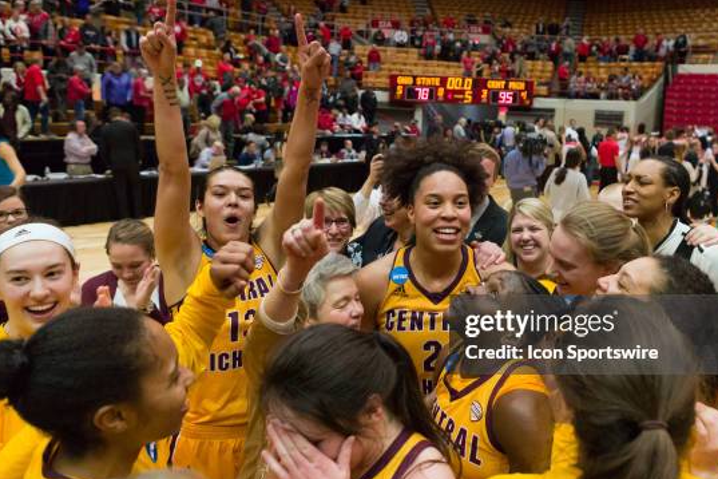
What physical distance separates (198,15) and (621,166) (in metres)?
11.2

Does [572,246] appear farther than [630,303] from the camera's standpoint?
Yes

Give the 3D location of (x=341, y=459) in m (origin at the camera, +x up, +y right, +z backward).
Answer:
(-0.47, -0.04, -1.48)

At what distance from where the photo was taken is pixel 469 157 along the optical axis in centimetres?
330

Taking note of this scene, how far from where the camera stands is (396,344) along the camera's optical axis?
5.72ft

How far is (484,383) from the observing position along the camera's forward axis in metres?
2.00

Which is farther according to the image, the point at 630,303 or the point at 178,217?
the point at 178,217

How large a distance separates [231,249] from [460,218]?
1140mm

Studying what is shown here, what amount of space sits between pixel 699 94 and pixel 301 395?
23654mm

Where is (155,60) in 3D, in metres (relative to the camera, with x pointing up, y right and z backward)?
(0.73, -0.83, -2.87)

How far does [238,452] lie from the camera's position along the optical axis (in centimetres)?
274

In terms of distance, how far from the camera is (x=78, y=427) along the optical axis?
1522 millimetres

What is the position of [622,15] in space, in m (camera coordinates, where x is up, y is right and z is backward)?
(9.02, 10.61, -27.84)

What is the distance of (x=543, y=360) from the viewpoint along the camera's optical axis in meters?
2.00

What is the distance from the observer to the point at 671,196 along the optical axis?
3.60m

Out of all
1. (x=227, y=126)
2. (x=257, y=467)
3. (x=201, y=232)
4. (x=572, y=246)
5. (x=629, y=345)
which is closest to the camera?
(x=629, y=345)

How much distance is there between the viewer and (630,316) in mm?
1491

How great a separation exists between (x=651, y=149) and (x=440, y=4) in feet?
57.5

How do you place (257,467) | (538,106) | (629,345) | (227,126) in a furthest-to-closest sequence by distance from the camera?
(538,106)
(227,126)
(257,467)
(629,345)

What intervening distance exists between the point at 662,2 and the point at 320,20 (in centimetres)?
1387

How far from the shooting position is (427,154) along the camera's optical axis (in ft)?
10.7

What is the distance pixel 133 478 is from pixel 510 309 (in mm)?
1405

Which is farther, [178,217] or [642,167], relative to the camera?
[642,167]
